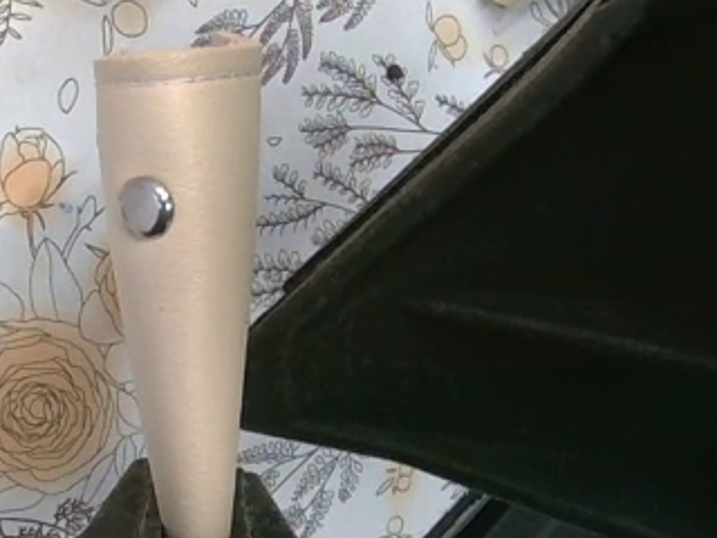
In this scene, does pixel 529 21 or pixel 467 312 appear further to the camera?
pixel 529 21

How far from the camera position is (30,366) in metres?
0.200

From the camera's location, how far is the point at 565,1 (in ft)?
0.993

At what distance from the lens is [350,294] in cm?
11.9

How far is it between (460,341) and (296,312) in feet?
0.073

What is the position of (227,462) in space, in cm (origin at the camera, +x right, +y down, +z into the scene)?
(-1.6, 2.3, 10.4)

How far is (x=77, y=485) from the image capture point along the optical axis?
205mm

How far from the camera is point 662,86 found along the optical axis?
99mm

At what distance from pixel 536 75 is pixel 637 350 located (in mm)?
33

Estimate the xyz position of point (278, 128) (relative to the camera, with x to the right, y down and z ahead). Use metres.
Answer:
(-0.022, -0.037, 0.242)

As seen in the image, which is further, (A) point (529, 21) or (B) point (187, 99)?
(A) point (529, 21)

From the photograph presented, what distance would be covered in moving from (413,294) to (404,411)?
1.8 centimetres

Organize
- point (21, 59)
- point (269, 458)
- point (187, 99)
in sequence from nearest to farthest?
point (187, 99) < point (21, 59) < point (269, 458)

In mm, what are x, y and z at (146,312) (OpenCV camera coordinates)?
(-24, 5, 97)

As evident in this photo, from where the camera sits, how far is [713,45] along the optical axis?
96mm

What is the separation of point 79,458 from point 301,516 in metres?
0.067

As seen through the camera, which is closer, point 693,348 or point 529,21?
point 693,348

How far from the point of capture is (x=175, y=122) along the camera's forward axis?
91 millimetres

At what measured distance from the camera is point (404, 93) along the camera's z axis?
10.47 inches

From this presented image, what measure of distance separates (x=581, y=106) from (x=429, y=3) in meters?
0.181

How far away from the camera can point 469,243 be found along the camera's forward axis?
0.111 metres

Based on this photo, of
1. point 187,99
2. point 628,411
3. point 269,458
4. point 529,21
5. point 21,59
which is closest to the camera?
point 187,99
